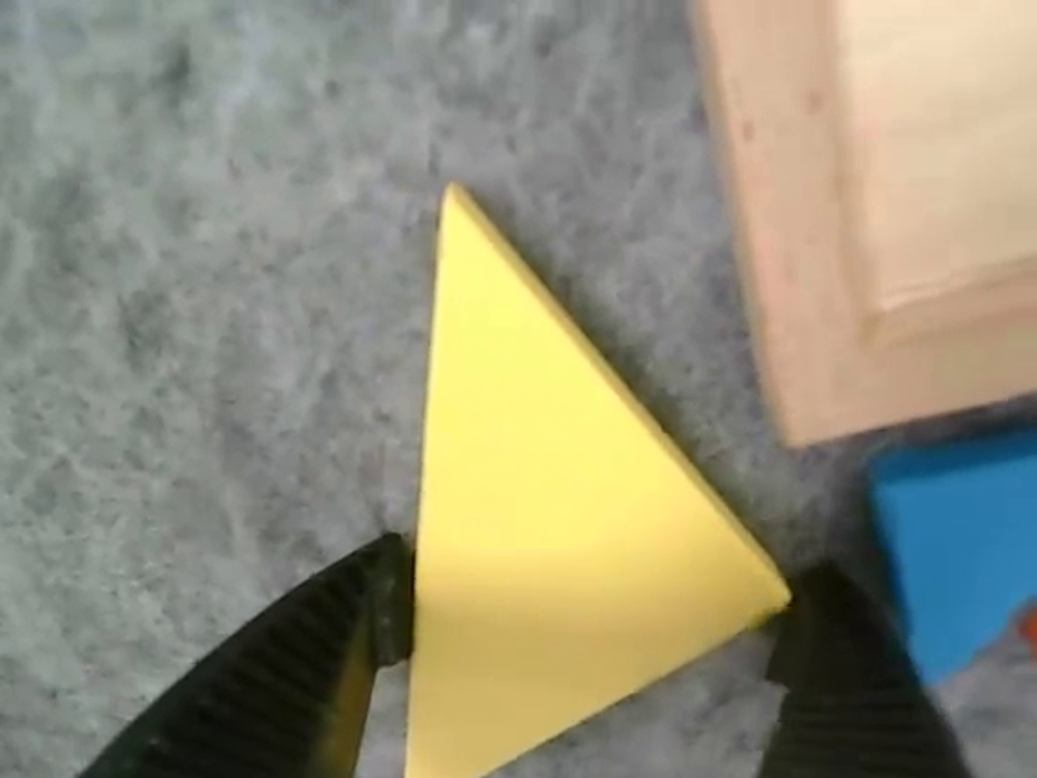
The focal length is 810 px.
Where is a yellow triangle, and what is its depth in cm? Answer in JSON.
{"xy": [586, 567], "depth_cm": 10.3}
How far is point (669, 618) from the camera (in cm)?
10.6
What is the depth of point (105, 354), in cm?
10.2
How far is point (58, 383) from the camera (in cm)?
10.4
